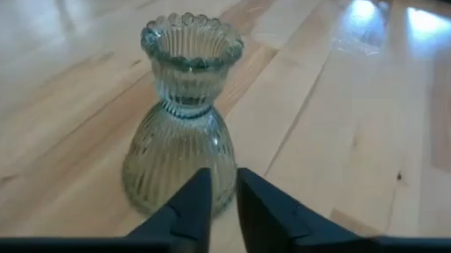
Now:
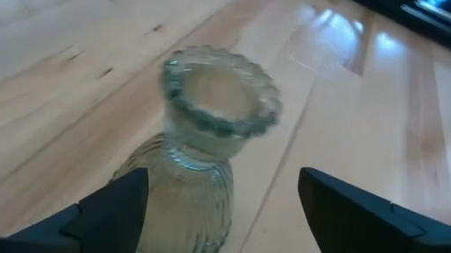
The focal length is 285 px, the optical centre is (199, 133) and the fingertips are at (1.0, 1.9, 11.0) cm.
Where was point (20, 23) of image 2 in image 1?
[64, 36]
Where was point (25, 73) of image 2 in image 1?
[71, 69]
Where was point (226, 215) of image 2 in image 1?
[230, 160]
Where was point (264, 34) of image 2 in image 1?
[278, 21]
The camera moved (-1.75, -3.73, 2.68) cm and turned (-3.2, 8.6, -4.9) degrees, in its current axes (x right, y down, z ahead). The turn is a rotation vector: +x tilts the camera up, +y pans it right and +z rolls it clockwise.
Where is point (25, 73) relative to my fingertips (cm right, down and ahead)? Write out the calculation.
Match in image 1: (71, 69)
Lens distortion: small
Without the rotation = (71, 69) rotated by (3.2, -8.6, 4.9) degrees = (20, 32)
Parallax in y = 32 − 73 = -41 px
Pixels from centre = 32 − 133 = -101 px
Depth = (focal length × move down − pixels from centre × move ahead) / parallax = (285 × (-3.73) − (-101) × 2.68) / (-41) = (-1063.05 − (-270.68)) / (-41) = -792.37 / (-41) = 19.3 cm
Right of the camera = (x − centre x) × depth / focal length = (25 − 199) × 19.3 / 285 = -11.8 cm
Down from the camera = (y − centre y) × depth / focal length = (73 − 133) × 19.3 / 285 = -4.1 cm
Offset = (right, down, depth) − fingertips = (-11.8, -4.1, 19.3) − (1.0, 1.9, 11.0) = (-12.8, -6.0, 8.3) cm
Is that point where the fingertips would close? no
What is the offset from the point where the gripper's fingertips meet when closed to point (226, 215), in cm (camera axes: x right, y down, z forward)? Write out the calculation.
Match in image 1: (230, 160)
Lens distortion: small
Without the rotation = (230, 160) rotated by (3.2, -8.6, 4.9) degrees = (185, 145)
Parallax in y = 145 − 215 = -70 px
Pixels from centre = 145 − 133 = 12 px
Depth = (focal length × move down − pixels from centre × move ahead) / parallax = (285 × (-3.73) − 12 × 2.68) / (-70) = (-1063.05 − 32.16) / (-70) = -1095.21 / (-70) = 15.6 cm
Right of the camera = (x − centre x) × depth / focal length = (226 − 199) × 15.6 / 285 = 1.5 cm
Down from the camera = (y − centre y) × depth / focal length = (215 − 133) × 15.6 / 285 = 4.5 cm
Offset = (right, down, depth) − fingertips = (1.5, 4.5, 15.6) − (1.0, 1.9, 11.0) = (0.5, 2.6, 4.6) cm
Is that point where the fingertips would close? no
